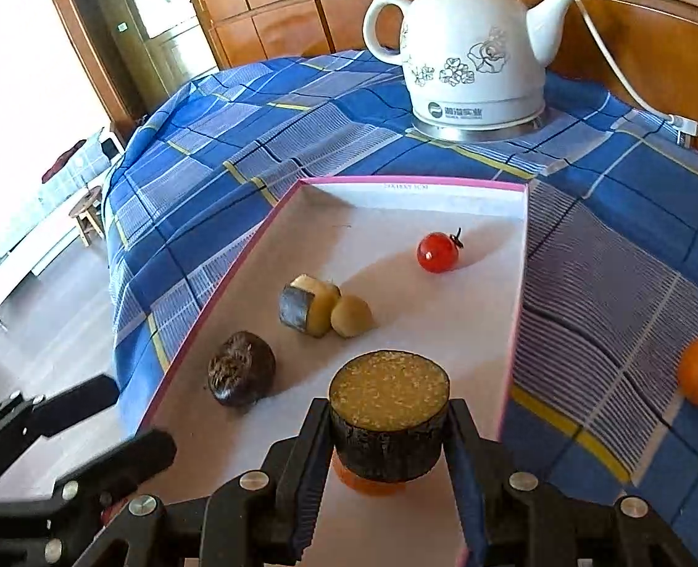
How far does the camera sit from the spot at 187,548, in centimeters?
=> About 6.2cm from the camera.
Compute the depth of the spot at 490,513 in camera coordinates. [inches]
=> Estimated at 2.6in.
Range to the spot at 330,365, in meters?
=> Estimated at 0.216m.
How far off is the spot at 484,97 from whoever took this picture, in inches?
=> About 12.0in.
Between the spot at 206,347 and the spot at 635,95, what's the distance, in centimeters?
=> They're about 43.3cm apart.
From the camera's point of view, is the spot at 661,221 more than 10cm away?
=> Yes
